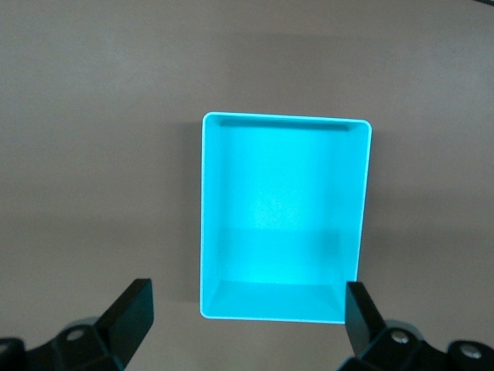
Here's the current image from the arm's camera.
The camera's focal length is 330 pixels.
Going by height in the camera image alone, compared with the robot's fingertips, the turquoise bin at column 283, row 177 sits higher.
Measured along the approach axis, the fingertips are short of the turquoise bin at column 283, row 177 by 377 mm.
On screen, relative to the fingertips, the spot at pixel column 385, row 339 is lower.
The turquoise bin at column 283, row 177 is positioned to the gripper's right.
